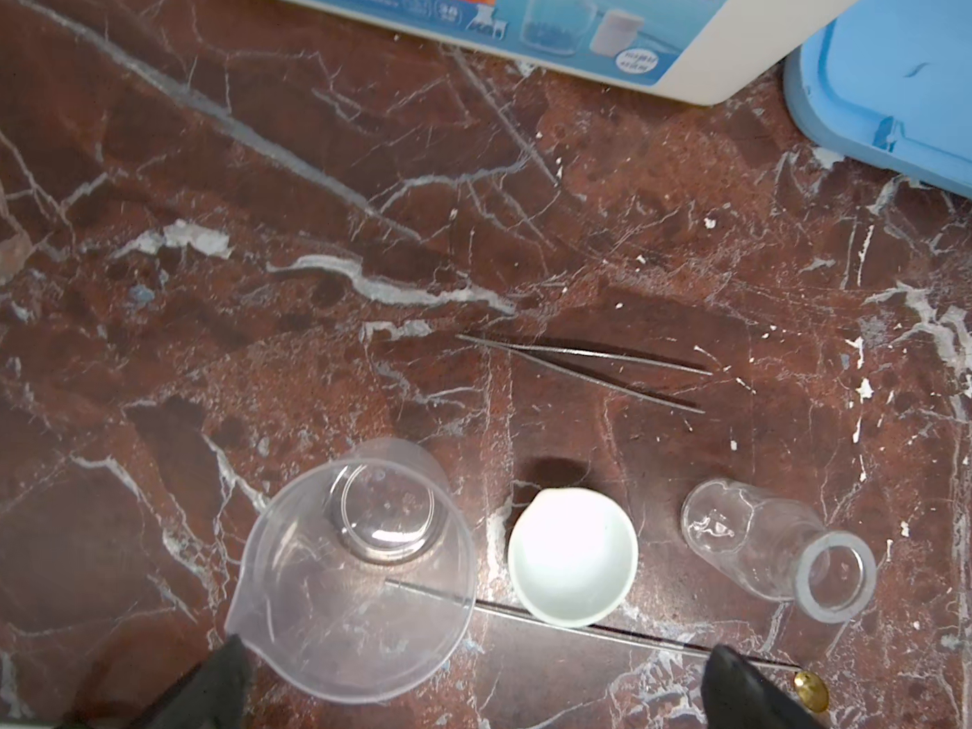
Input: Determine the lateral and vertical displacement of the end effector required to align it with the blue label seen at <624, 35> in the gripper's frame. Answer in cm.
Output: 6.8 centimetres right; 13.1 centimetres up
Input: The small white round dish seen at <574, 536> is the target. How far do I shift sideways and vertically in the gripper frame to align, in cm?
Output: 5.5 centimetres right; 7.6 centimetres down
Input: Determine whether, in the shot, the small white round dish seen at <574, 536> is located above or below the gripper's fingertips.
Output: above
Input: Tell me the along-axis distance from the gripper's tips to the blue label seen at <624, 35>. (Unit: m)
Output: 0.180 metres
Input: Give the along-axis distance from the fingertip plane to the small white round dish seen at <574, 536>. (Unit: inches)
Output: 5.0 inches
